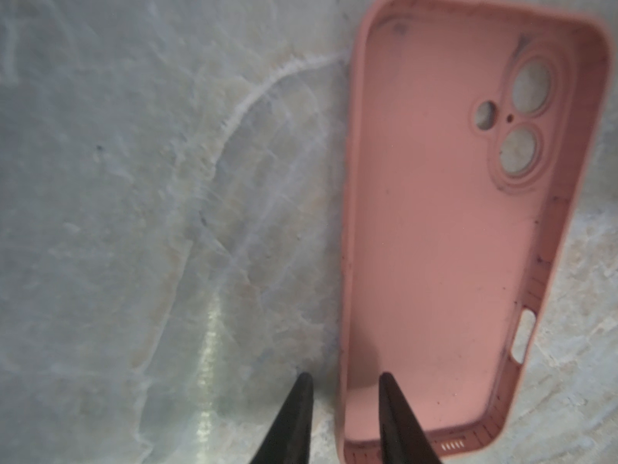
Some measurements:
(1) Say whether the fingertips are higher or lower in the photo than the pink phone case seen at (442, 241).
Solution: lower
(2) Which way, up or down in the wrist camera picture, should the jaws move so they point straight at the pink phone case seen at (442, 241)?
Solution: up
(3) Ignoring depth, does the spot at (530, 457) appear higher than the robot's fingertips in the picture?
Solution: no
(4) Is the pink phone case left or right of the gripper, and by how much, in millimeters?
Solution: 36 right
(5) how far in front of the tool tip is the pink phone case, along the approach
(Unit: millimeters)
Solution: 20
